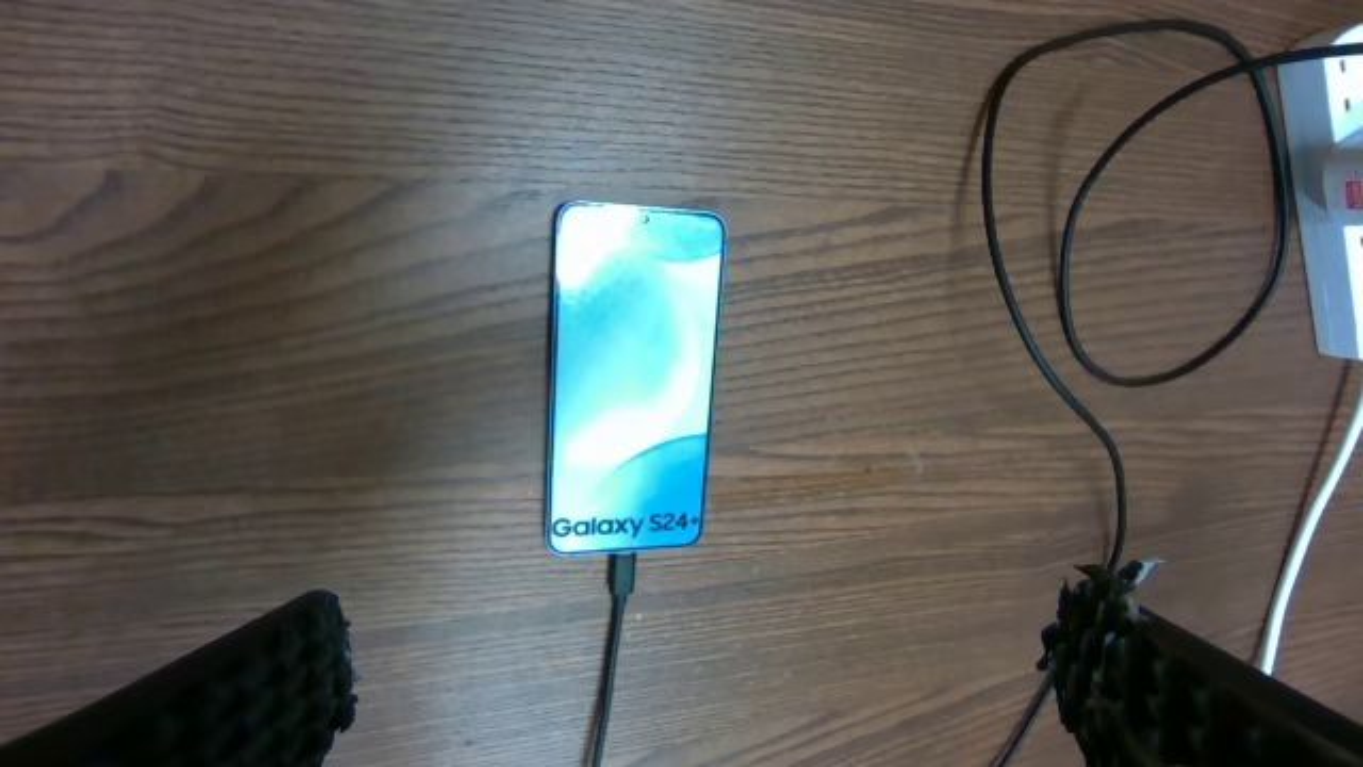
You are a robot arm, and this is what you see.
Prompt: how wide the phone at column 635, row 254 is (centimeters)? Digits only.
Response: 7

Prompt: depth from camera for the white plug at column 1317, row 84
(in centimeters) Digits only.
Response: 39

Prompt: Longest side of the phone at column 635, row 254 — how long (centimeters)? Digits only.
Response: 16

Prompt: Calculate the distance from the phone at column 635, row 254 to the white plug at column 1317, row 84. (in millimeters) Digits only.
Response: 403

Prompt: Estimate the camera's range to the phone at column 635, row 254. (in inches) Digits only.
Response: 12

